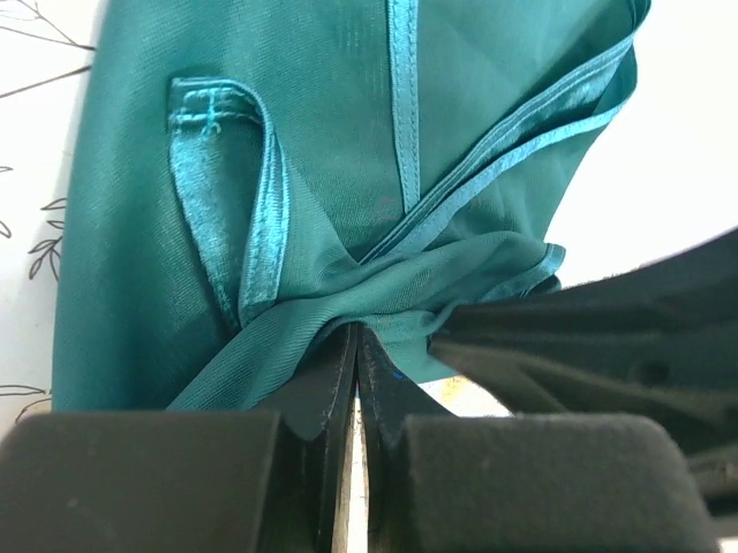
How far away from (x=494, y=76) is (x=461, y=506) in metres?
0.165

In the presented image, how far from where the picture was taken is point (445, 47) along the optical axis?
0.462 ft

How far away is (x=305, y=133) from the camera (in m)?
0.117

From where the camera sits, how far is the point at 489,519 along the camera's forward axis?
0.099ft

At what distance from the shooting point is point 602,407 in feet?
0.451

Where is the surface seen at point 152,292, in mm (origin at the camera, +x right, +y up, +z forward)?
(-46, -2, 100)

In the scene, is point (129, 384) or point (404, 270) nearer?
point (129, 384)

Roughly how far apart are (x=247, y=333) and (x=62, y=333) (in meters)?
0.039

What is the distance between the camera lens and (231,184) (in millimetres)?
104

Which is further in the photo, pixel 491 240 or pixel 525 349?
pixel 491 240

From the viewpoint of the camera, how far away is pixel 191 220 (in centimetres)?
10.0

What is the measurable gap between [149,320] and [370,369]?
0.167ft

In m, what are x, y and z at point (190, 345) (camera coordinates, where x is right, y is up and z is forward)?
(-0.041, -0.016, 0.110)

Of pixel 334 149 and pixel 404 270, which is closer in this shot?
pixel 334 149

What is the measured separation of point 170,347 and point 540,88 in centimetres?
17.5

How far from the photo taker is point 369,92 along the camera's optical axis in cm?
12.7

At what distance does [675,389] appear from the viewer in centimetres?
11.6

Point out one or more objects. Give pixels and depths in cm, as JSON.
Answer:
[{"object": "napkin", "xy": [333, 173], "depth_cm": 12.8}]
